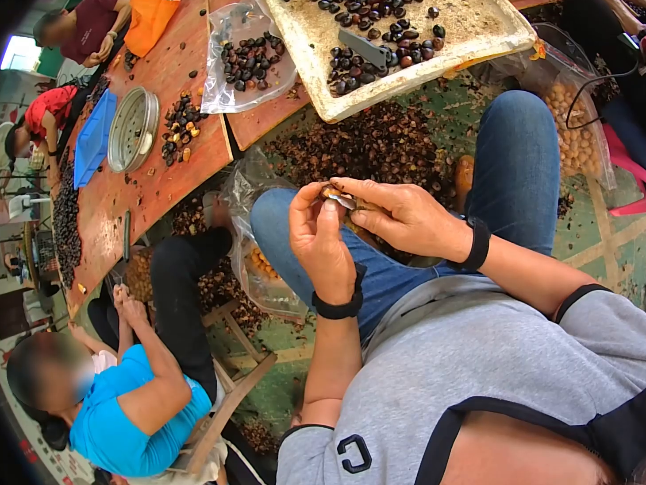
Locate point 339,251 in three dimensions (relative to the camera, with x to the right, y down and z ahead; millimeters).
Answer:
(18, 10, 301)

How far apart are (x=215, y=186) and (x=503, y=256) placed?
3.161 feet

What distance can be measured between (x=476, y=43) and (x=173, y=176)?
68.1 cm

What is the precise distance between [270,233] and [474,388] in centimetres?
38.3

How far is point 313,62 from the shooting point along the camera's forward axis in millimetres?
424

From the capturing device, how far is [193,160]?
528mm

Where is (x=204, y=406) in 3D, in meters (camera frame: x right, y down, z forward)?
(-0.368, 0.463, 0.631)

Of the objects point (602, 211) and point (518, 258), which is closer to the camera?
point (518, 258)

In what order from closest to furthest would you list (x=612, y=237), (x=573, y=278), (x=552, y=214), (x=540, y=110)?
(x=573, y=278), (x=540, y=110), (x=552, y=214), (x=612, y=237)

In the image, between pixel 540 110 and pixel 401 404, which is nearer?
pixel 401 404

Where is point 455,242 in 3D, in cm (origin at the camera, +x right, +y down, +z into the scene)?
(13.9, 0.0, 26.1)

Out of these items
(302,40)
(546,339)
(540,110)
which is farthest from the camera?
(302,40)

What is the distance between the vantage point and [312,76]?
1.388ft

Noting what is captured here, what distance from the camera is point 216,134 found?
1.644 ft

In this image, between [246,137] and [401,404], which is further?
[246,137]

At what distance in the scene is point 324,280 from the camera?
30.9cm

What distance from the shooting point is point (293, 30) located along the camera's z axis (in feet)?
1.394

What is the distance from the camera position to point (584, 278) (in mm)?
229

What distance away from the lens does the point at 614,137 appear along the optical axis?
0.333 m

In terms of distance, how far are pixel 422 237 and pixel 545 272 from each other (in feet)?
0.563

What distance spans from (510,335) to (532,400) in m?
0.069

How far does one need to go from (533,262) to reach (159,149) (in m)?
0.791

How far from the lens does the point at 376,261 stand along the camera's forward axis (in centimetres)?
48.0
